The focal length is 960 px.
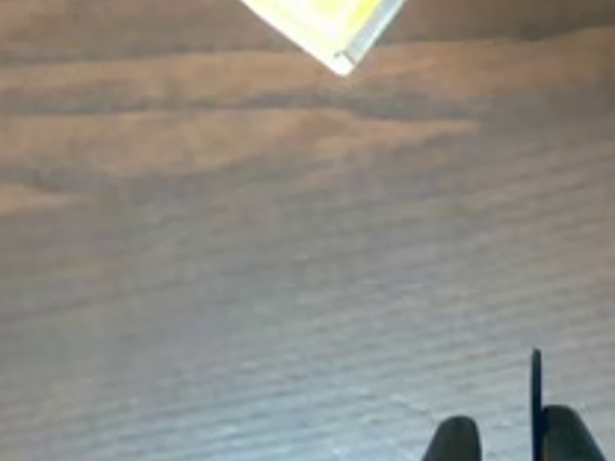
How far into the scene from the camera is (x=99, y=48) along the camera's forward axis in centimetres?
25.7

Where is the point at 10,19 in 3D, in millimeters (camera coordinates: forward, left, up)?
(261, 75, 55)

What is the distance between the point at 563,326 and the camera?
240 mm

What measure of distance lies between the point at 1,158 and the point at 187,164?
4.8cm

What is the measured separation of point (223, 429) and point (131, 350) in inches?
1.21

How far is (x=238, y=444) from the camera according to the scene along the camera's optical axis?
10.01 inches

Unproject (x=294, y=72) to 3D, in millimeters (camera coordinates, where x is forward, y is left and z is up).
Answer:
(249, 3, 41)

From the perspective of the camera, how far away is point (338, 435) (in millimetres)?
250

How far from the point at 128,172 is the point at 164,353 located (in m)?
0.05

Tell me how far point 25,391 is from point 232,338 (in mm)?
54

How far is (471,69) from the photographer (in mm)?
242

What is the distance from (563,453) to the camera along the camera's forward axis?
82 mm

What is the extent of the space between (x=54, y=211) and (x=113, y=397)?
5.0 centimetres

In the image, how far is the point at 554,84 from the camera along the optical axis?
239 millimetres

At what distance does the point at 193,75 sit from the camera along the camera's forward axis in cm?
25.4

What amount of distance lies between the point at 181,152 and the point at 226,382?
60 millimetres

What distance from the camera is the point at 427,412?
0.808 ft

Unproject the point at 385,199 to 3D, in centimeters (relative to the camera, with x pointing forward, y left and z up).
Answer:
(24.6, -2.1, 0.8)
